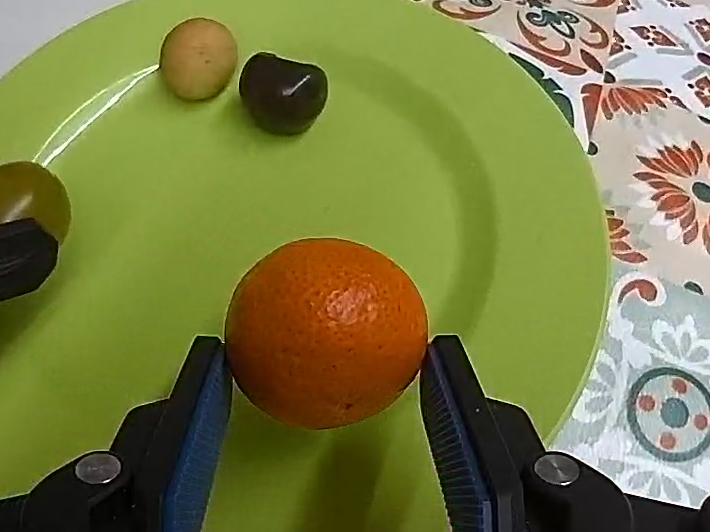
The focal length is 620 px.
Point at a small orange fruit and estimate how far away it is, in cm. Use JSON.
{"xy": [325, 335], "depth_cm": 10.3}
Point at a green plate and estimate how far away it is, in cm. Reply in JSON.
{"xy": [436, 159], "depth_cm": 20.1}
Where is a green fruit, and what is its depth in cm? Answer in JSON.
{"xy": [19, 190], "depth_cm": 13.9}
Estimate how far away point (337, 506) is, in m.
0.13
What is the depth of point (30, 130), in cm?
20.2
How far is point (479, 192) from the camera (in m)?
0.19
